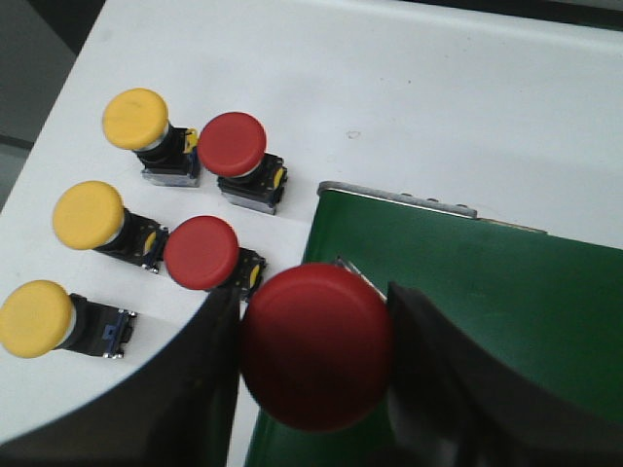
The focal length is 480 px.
- How far from the camera would you say the red button @ <201, 250> is? (Unit: cm) Answer in a sentence.
- I'd estimate 23.8 cm.
- will need to grip the red button @ <201, 250>, how wide is it
(Unit: cm) Tell me briefly.
- 3.7 cm wide.
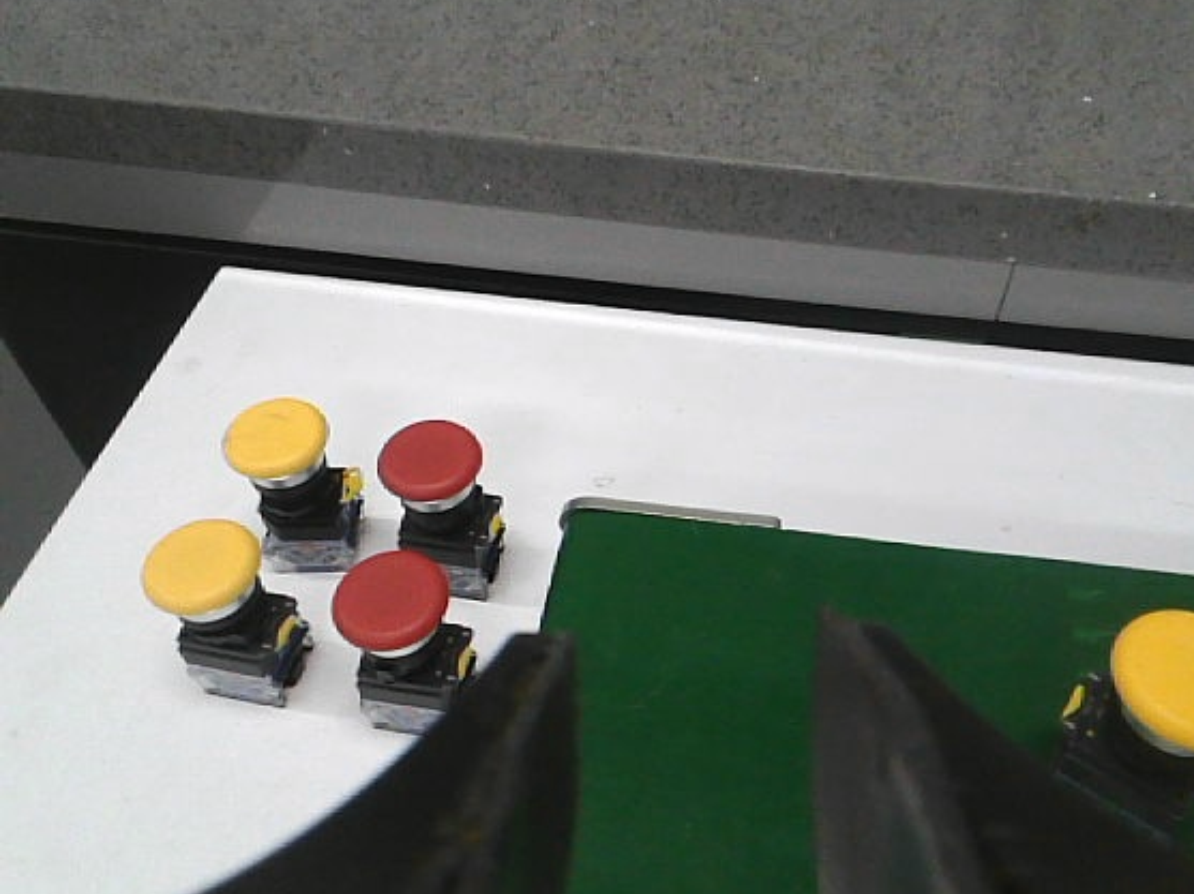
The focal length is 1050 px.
- How far from the camera would you say the red button @ <393, 597> is? (Unit: cm) Answer in a sentence.
- I'd estimate 34.8 cm.
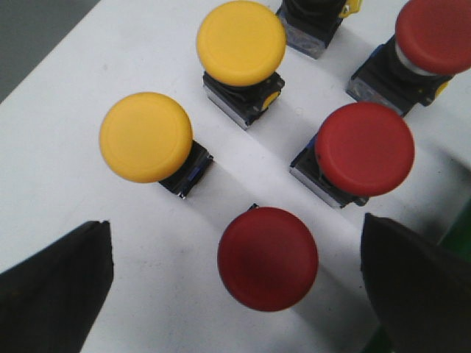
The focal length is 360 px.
- How far from the camera would you say the red button @ <267, 253> is? (Unit: cm) Answer in a sentence.
- I'd estimate 13.6 cm.
